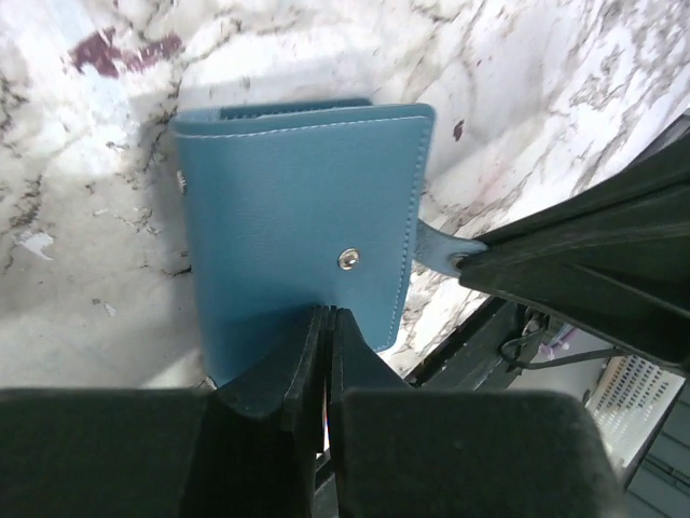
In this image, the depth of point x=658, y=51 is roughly 34.7 centimeters.
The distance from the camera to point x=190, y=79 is 11.0 centimeters.
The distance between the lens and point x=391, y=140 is 12.8 centimeters.
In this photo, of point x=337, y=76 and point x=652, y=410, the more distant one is point x=652, y=410.
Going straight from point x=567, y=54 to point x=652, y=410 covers 77.9 centimeters.
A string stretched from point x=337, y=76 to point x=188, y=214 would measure 7.0 centimeters.
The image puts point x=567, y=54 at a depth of 24.3 centimeters.
